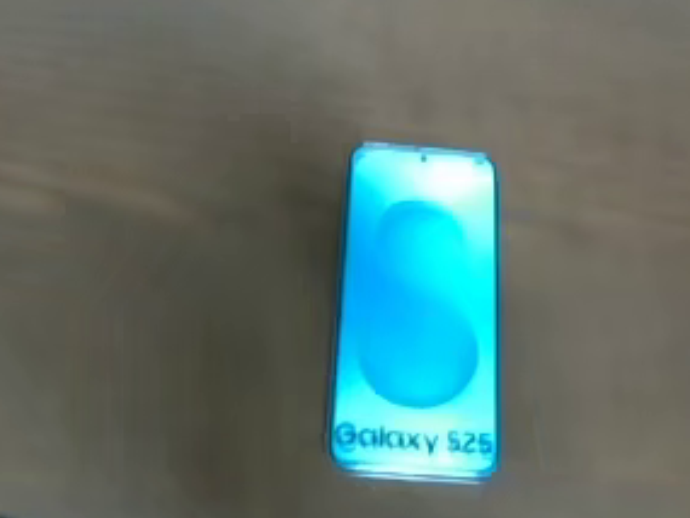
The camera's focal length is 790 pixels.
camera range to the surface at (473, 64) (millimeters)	400
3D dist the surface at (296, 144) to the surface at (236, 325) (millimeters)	93
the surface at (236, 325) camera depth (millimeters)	332
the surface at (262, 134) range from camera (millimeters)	371
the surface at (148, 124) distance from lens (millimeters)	367
